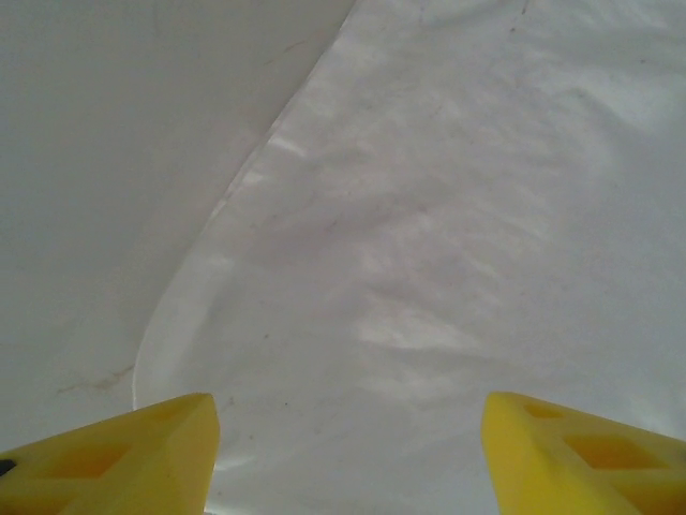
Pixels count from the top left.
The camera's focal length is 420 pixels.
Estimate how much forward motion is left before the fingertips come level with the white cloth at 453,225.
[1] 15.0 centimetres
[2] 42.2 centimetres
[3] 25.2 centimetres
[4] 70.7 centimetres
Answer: 1
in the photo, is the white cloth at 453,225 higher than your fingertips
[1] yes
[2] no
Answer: 1
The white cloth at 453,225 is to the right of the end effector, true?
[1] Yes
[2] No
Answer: 1
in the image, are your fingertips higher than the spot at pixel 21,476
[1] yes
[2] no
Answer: 1
